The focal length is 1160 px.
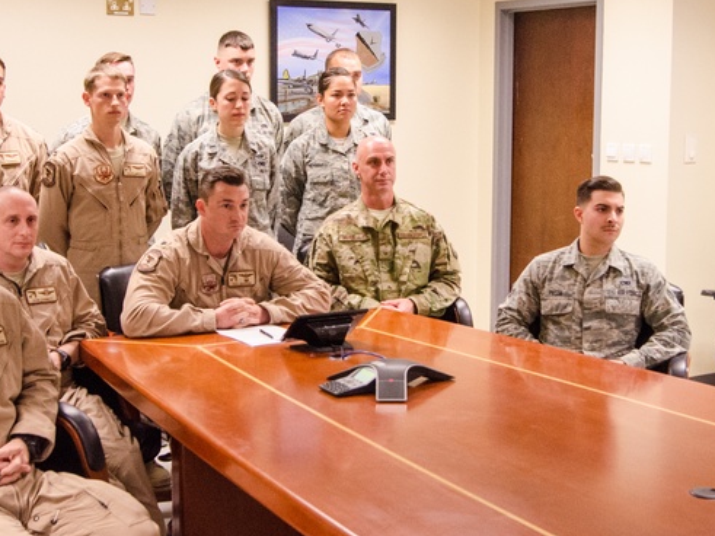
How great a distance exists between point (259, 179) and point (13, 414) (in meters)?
2.64

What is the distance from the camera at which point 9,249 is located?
3.86 meters

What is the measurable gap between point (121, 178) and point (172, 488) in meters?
1.54

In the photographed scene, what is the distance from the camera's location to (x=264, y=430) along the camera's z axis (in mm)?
2942

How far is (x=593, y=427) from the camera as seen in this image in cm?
293

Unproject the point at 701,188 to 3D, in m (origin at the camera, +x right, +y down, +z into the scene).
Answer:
(1.94, -0.45, 6.50)

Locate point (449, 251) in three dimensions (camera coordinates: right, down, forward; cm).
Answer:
(38, -7, 479)

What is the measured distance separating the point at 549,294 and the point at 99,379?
5.44ft

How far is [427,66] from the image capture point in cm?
753

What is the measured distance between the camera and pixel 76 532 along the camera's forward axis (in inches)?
116

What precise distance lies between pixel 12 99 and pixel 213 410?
355 centimetres

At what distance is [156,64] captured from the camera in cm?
653

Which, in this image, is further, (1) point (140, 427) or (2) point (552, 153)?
(2) point (552, 153)

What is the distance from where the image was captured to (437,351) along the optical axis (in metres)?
3.87

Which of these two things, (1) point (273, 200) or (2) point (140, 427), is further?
(1) point (273, 200)

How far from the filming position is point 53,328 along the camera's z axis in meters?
4.04

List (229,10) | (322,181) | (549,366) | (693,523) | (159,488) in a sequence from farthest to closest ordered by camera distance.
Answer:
1. (229,10)
2. (322,181)
3. (159,488)
4. (549,366)
5. (693,523)

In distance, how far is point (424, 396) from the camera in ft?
10.7

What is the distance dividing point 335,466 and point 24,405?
1.04 m

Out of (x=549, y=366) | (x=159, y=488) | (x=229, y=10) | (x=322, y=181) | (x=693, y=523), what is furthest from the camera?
(x=229, y=10)

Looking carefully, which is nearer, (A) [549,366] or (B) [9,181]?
(A) [549,366]

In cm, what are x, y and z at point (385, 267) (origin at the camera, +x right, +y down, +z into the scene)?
(11, 0, 475)

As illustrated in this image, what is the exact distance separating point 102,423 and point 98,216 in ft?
4.19
